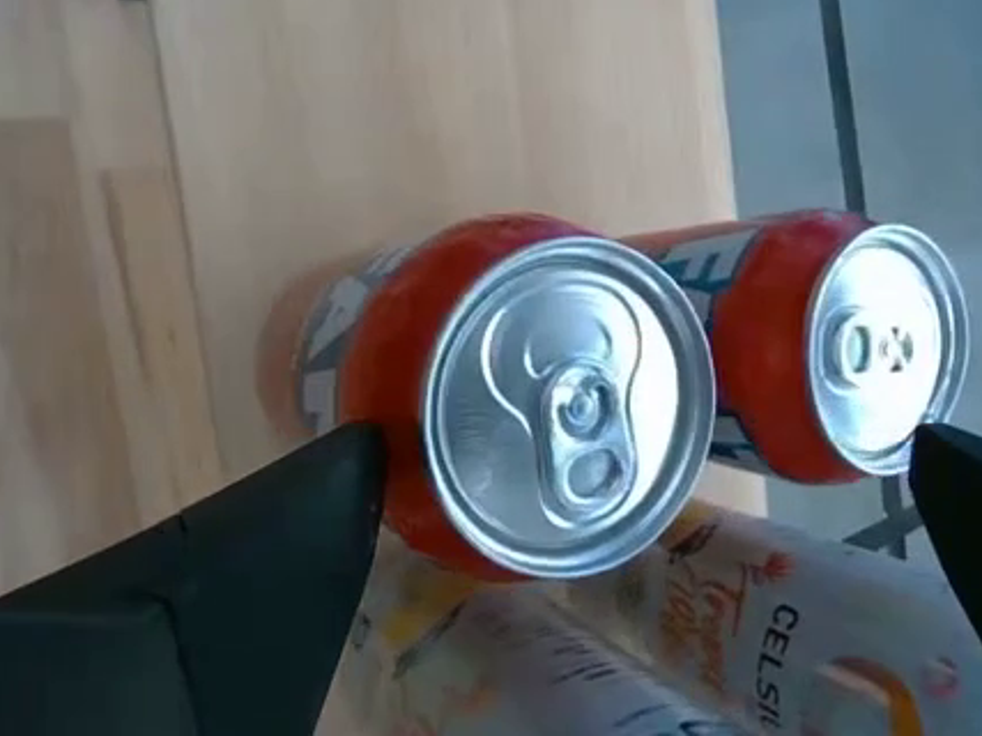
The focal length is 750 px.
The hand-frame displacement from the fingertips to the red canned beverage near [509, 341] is 24mm left, 14mm up and 8mm forward.
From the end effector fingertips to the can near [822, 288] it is 59mm.
